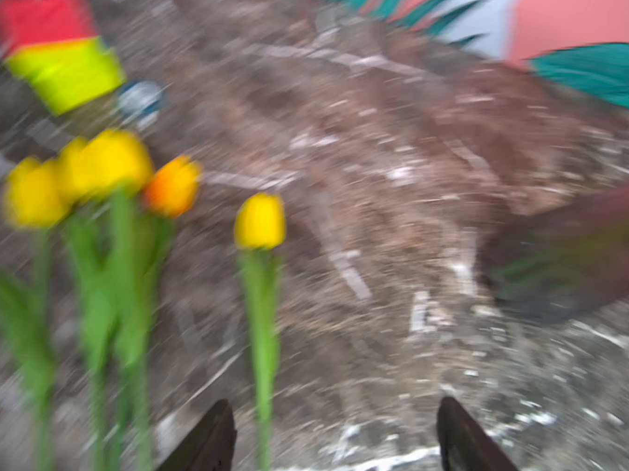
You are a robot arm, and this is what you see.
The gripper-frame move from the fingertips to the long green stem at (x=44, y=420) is 18.8 cm to the left, 10.5 cm down and 6.9 cm forward.
